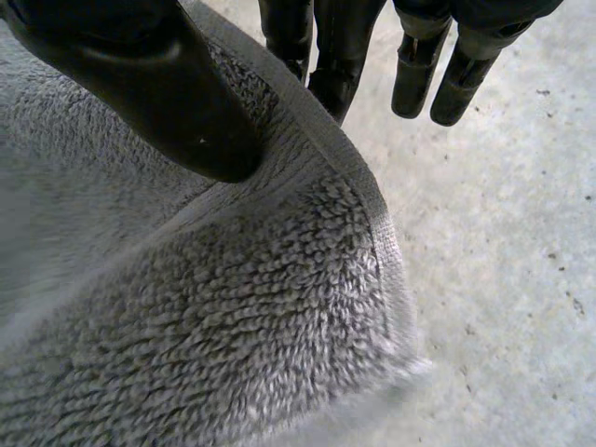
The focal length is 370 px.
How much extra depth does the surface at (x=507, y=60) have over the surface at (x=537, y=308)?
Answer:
roughly 12.8cm
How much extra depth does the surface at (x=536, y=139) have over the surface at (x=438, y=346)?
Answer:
roughly 9.4cm
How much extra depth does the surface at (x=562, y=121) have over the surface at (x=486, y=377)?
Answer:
roughly 11.6cm
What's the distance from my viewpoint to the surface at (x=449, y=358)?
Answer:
roughly 52.9cm
